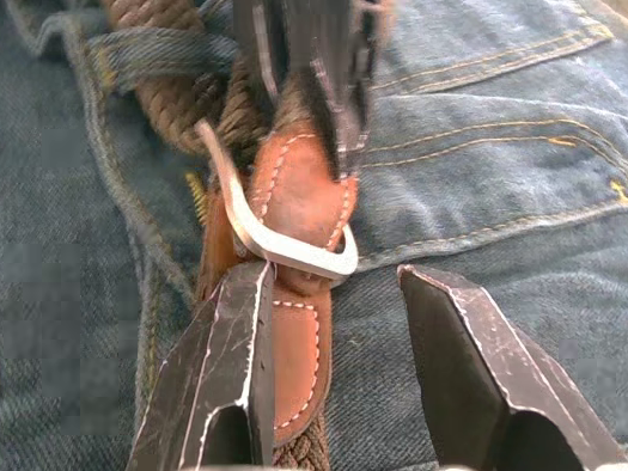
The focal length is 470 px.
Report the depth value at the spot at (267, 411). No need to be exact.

I'd estimate 7 centimetres.

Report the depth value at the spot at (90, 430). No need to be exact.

I'd estimate 10 centimetres.

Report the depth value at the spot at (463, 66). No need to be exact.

I'd estimate 18 centimetres.

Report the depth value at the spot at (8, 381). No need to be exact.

I'd estimate 10 centimetres.

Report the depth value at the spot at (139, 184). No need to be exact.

I'd estimate 13 centimetres.

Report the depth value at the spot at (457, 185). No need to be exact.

I'd estimate 15 centimetres.

